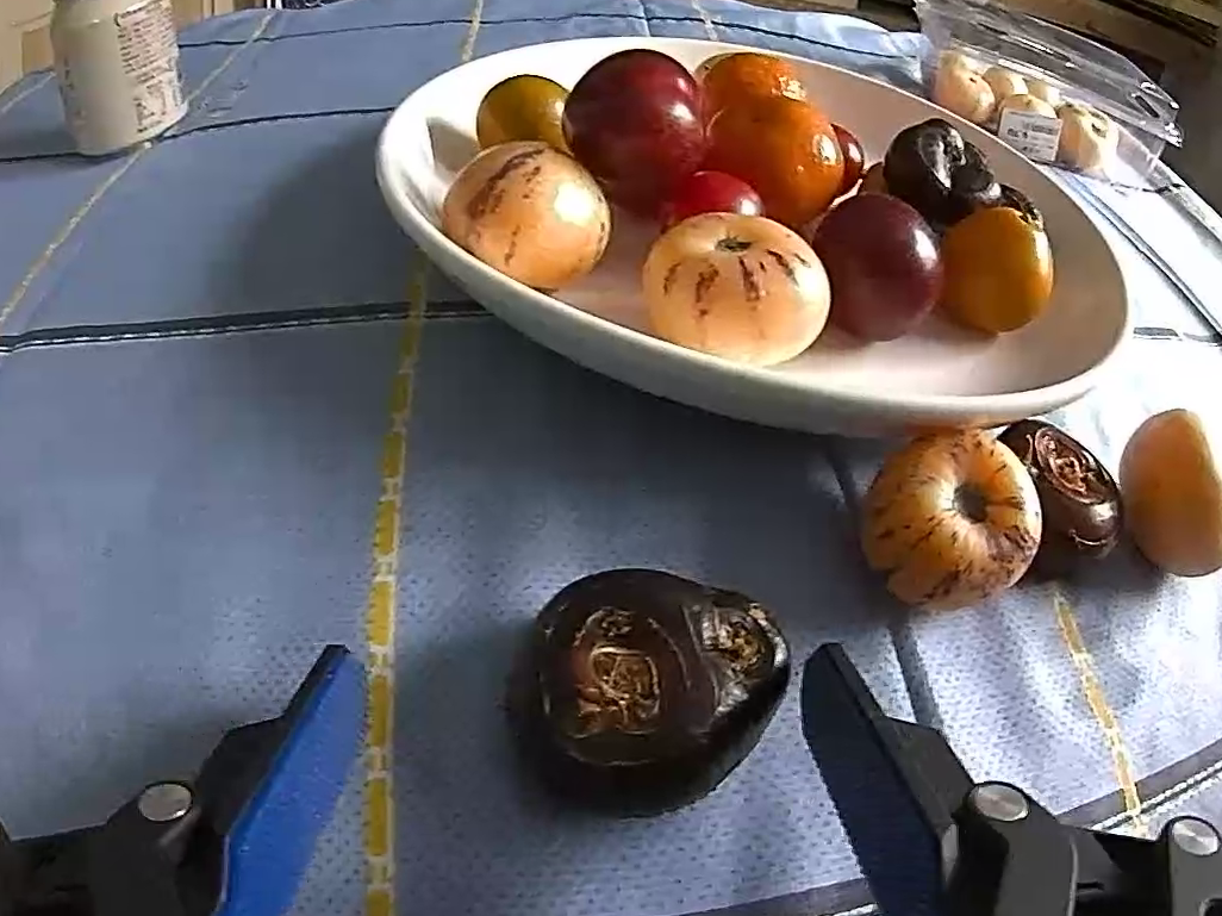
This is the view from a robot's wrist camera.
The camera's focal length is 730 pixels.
1. Tell me which of the dark brown fruit seen at (646, 683) and the plain yellowish round fruit seen at (1182, 516) is more distant from the lens.
plain yellowish round fruit
2. Estimate the dark brown fruit seen at (646, 683)'s real width, not how big it looks in the image. Answer in centimetres. Number only.
4.0
3. Estimate the distance that separates the white oval bowl seen at (943, 377) and the white drink can seen at (117, 43). Answer in centimetres. Number only.
36.0
